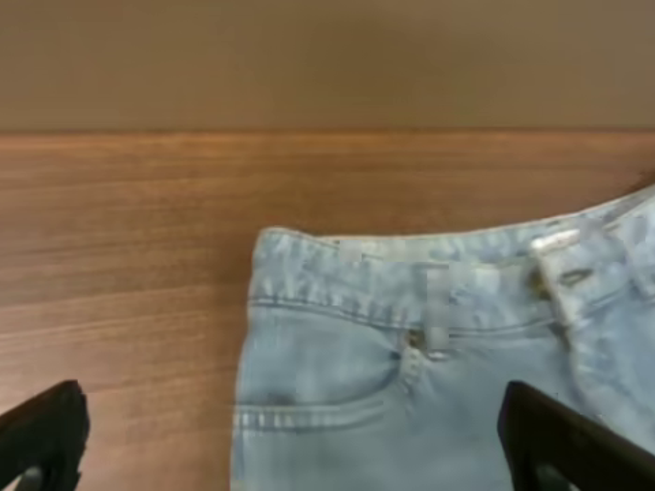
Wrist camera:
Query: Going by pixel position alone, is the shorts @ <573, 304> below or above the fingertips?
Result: Above
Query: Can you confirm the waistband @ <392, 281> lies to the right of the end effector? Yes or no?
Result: Yes
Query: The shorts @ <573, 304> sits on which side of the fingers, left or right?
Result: Right
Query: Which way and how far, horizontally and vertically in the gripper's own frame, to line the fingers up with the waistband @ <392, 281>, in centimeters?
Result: 5.3 cm to the right and 5.4 cm down
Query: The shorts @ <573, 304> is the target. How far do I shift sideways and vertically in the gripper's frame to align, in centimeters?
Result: 16.4 cm to the right and 7.3 cm down
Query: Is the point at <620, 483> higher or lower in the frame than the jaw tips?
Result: Lower
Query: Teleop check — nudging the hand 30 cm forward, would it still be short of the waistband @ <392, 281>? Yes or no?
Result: No
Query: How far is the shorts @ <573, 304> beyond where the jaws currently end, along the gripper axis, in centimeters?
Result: Around 14.9 cm
